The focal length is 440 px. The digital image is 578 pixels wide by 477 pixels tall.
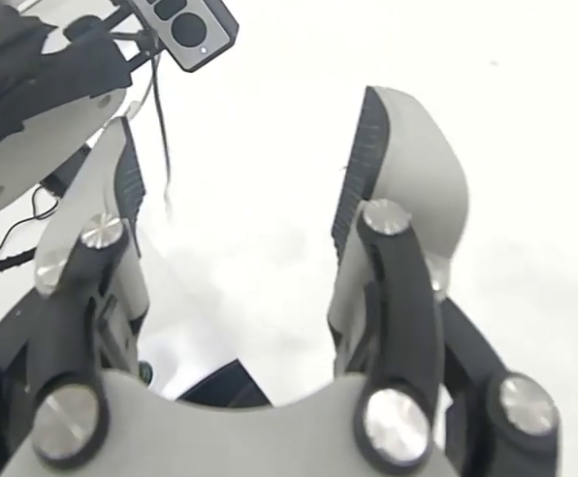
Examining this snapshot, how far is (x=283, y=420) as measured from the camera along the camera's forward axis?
6.9 centimetres

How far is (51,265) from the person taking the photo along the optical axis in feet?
0.28

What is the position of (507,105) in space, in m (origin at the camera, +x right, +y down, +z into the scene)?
(0.227, -0.144, 0.461)

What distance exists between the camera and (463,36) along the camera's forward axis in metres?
0.51

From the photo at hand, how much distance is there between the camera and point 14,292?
1356mm

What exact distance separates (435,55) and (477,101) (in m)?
0.08

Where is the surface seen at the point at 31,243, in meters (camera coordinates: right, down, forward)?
(-0.866, 0.014, 1.412)

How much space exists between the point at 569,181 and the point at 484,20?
230 millimetres

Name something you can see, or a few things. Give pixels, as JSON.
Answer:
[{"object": "zip tie", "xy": [162, 124]}]

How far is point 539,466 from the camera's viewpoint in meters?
0.08

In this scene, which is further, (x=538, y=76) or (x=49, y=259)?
(x=538, y=76)

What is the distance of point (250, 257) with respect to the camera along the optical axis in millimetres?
465

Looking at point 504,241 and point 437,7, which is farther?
point 437,7

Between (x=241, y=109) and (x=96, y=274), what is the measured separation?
0.50m

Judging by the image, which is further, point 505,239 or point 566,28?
point 566,28

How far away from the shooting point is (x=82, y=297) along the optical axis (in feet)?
0.26

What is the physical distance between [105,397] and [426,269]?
0.187ft

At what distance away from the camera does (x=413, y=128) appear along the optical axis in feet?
0.33
